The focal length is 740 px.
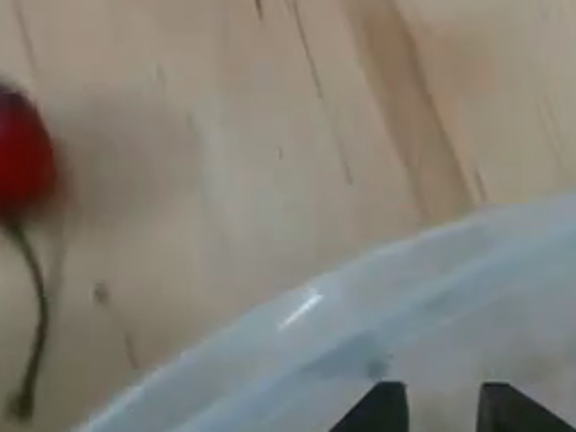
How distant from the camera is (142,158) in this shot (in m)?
0.14

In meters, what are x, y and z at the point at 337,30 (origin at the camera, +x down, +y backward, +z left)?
(-0.035, -0.144, -0.010)

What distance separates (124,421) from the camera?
0.13 m

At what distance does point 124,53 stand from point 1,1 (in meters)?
0.03

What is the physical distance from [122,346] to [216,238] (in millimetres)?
24

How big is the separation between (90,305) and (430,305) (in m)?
0.06

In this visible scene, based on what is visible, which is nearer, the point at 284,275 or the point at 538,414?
the point at 538,414

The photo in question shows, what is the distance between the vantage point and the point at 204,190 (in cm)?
13.6

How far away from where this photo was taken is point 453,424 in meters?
0.13

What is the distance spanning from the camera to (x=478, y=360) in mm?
132

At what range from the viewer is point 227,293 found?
130 mm

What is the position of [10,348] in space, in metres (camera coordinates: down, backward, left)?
(0.023, -0.129, 0.046)

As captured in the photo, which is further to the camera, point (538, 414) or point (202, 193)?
point (202, 193)

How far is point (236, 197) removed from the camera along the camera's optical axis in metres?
0.14

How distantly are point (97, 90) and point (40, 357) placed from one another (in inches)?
1.93

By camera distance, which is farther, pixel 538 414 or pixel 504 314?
pixel 504 314

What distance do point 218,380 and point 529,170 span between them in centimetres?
6.8

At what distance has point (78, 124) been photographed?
14.1cm

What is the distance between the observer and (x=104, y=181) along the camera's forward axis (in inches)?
5.41

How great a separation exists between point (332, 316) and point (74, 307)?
4.4 cm

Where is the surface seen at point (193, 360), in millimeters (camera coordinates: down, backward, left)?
(25, -128, 16)
